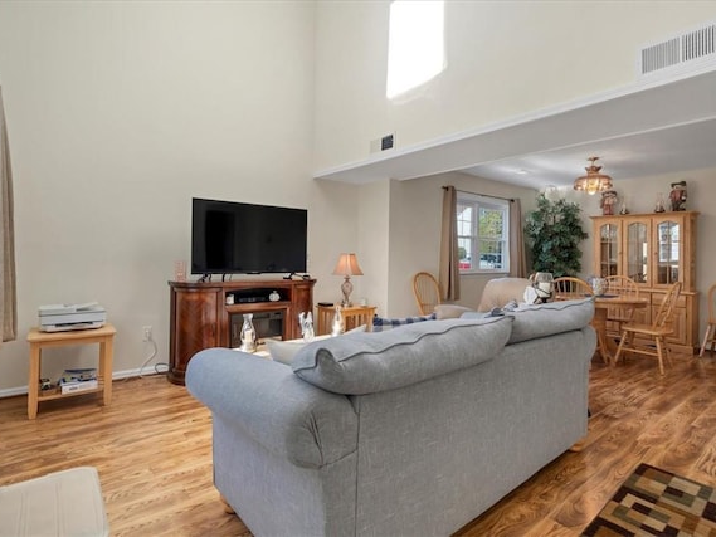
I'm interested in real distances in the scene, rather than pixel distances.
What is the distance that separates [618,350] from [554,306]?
273cm

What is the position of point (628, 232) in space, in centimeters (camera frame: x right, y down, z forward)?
(378, -51, 568)

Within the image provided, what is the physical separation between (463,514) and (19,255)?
360 centimetres

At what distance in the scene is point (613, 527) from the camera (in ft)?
5.45

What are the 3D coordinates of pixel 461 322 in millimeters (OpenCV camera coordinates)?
(401, 210, 1587)

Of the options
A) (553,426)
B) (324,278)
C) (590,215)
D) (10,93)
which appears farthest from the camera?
(590,215)

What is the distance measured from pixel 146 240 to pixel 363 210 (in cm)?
255

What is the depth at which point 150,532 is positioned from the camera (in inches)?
64.0

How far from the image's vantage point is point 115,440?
245 cm

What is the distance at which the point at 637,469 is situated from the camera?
2.12 m

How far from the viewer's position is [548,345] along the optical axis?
6.37 ft

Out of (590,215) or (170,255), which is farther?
(590,215)

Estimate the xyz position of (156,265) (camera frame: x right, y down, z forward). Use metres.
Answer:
(-1.87, -0.02, 3.85)

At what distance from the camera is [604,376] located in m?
3.84

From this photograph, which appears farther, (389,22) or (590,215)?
(590,215)

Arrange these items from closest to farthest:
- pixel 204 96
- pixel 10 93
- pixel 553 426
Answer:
pixel 553 426, pixel 10 93, pixel 204 96

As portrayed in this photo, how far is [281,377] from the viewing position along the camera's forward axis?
1.26 metres

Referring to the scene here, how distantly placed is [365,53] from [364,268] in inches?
96.1

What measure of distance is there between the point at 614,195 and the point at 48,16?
22.2 feet

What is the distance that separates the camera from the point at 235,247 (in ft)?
12.8

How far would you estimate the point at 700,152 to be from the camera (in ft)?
14.8

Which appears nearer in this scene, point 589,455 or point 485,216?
point 589,455

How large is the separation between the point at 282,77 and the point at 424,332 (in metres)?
4.15
